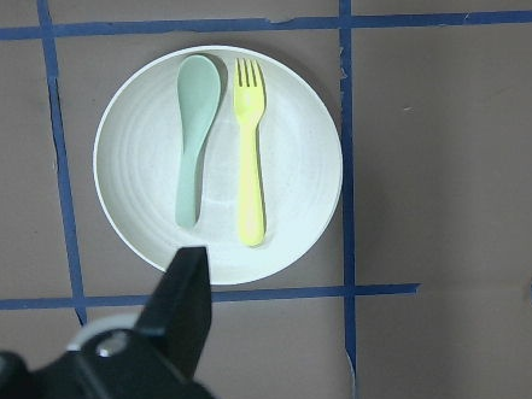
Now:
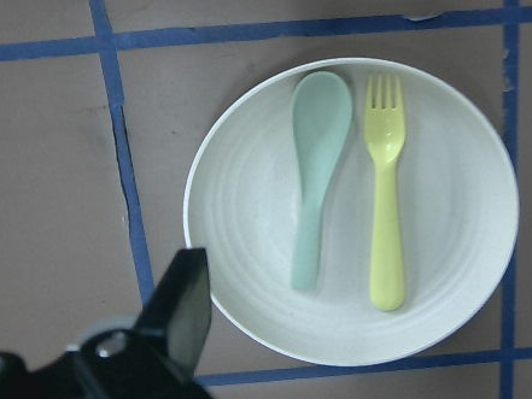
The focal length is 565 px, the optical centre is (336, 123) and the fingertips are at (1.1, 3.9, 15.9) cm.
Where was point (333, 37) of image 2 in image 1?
[214, 33]
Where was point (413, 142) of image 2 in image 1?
[271, 114]
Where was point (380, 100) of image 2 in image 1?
[245, 80]
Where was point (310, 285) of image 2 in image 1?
[191, 223]
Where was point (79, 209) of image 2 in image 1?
[20, 156]
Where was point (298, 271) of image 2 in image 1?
[181, 212]
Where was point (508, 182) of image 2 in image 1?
[337, 148]
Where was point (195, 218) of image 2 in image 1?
[103, 164]
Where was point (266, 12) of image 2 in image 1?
[164, 13]
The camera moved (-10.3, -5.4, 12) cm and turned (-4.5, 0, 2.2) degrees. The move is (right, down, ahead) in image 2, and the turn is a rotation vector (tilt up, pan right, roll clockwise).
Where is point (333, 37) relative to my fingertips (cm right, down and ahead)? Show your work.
Match in image 1: (214, 33)
Lens distortion: small
Corrected for the turn = (214, 33) rotated by (4.5, 0, -2.2) degrees = (208, -8)
Disparity in x = 208 − 333 = -125 px
Pixels from centre = 208 − 336 = -128 px
Depth = (focal length × move right − pixels from centre × move ahead) / disparity = (565 × (-10.3) − (-128) × 12) / (-125) = (-5819.5 − (-1536)) / (-125) = -4283.5 / (-125) = 34.3 cm
Right of the camera = (x − centre x) × depth / focal length = (333 − 336) × 34.3 / 565 = -0.2 cm
Down from the camera = (y − centre y) × depth / focal length = (37 − 123) × 34.3 / 565 = -5.2 cm
Offset = (right, down, depth) − fingertips = (-0.2, -5.2, 34.3) − (1.1, 3.9, 15.9) = (-1.3, -9.1, 18.4) cm
Would closing now pinch that exact spot? no
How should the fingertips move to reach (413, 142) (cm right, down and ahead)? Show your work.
Match in image 1: (271, 114)
Lens distortion: small
Corrected for the turn = (271, 114) rotated by (4.5, 0, -2.2) degrees = (270, 72)
Disparity in x = 270 − 413 = -143 px
Pixels from centre = 270 − 336 = -66 px
Depth = (focal length × move right − pixels from centre × move ahead) / disparity = (565 × (-10.3) − (-66) × 12) / (-143) = (-5819.5 − (-792)) / (-143) = -5027.5 / (-143) = 35.2 cm
Right of the camera = (x − centre x) × depth / focal length = (413 − 336) × 35.2 / 565 = 4.8 cm
Down from the camera = (y − centre y) × depth / focal length = (142 − 123) × 35.2 / 565 = 1.2 cm
Offset = (right, down, depth) − fingertips = (4.8, 1.2, 35.2) − (1.1, 3.9, 15.9) = (3.7, -2.7, 19.3) cm
Would closing now pinch that exact spot? no
